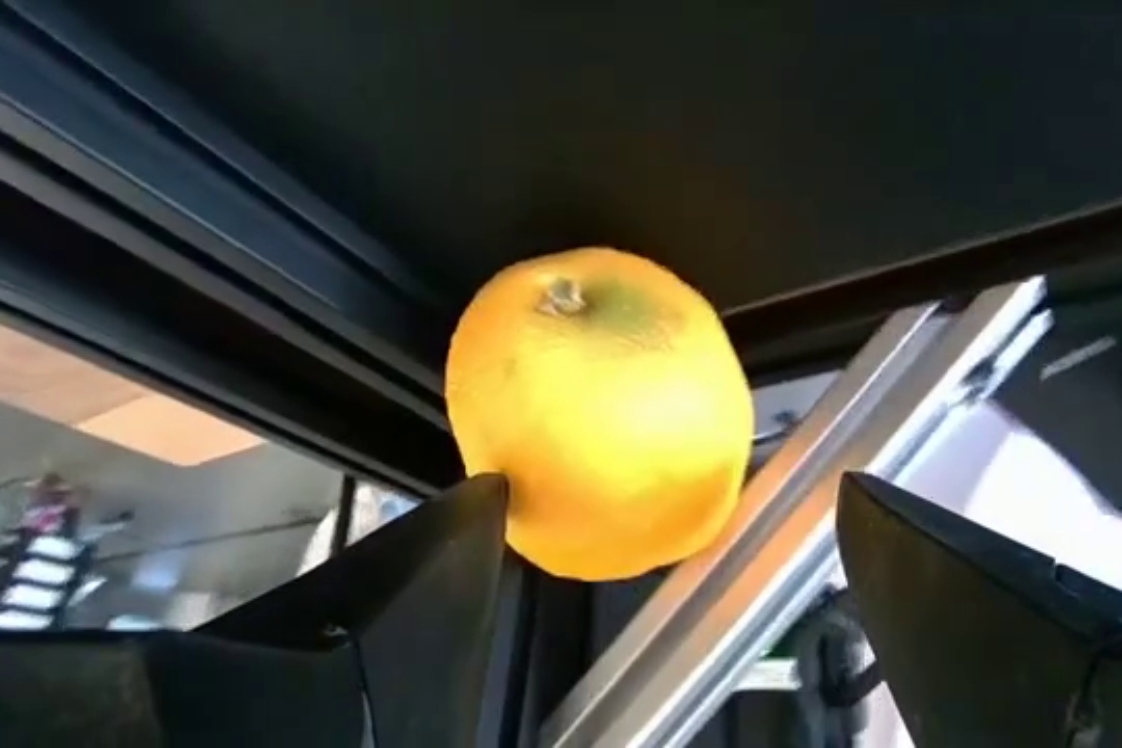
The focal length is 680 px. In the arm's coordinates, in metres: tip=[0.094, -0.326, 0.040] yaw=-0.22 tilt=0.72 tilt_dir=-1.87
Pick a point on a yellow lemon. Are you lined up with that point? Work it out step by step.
Yellow lemon: at (599, 412)
Where the gripper would land if it went straight down: (650, 498)
Error right in the image ≈ -0.009 m
Error up in the image ≈ 0.009 m
Image right, in the arm's axes = (cos(yaw), sin(yaw)) = (cos(-0.22), sin(-0.22)) = (0.976, -0.218)
Image up, in the arm's axes = (-sin(yaw), cos(yaw)) = (0.218, 0.976)
Move = error right · image right + error up · image up = -0.009 · (0.976, -0.218) + 0.009 · (0.218, 0.976) = (-0.007, 0.011) m
New position = tip + move = (0.094, -0.326) + (-0.007, 0.011) = (0.087, -0.315) m
Length of the move = √((-0.007)² + 0.011²) = 0.013 m
Lined up (within 0.02 m)? 0.013 < 0.02, so yes
